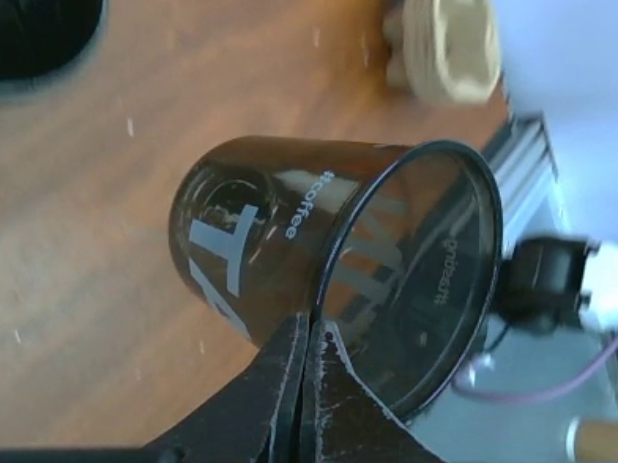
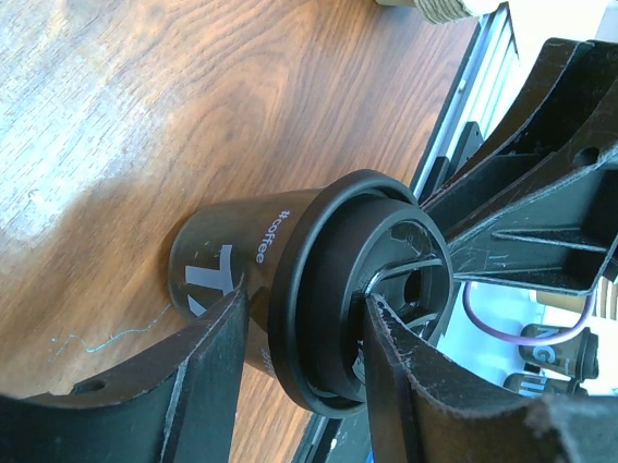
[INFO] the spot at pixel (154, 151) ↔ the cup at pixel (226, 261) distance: 2.6 inches
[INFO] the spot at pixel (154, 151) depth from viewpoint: 7.5 inches
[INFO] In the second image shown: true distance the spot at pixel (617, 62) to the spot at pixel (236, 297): 7.2 inches
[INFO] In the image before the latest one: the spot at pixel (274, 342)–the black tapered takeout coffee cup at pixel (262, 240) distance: 2.1 inches
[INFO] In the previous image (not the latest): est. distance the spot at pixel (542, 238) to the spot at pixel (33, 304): 16.3 inches
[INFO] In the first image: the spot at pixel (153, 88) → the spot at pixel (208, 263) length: 9.5 inches
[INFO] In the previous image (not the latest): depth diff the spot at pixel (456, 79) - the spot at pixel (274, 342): 17.2 inches
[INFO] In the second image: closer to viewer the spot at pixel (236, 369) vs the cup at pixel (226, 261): The spot at pixel (236, 369)
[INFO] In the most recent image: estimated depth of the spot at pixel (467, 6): 10.7 inches
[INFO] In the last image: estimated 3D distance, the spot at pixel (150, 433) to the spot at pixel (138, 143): 5.8 inches
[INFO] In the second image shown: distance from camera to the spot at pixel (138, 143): 7.3 inches
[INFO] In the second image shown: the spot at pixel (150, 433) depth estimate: 2.4 inches
